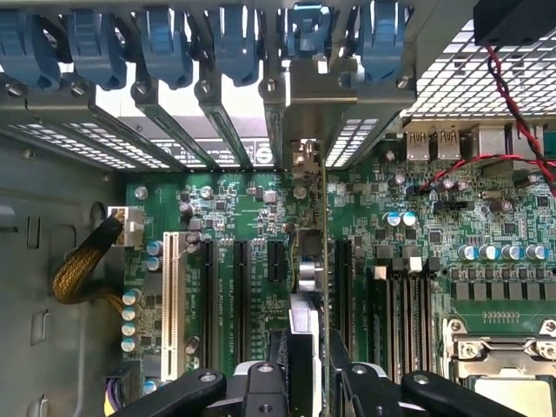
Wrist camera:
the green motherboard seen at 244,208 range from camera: 22 centimeters
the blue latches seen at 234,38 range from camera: 9 centimeters
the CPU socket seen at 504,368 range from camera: 20 centimeters
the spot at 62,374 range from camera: 17 centimeters
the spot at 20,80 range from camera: 10 centimeters
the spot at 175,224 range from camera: 22 centimeters
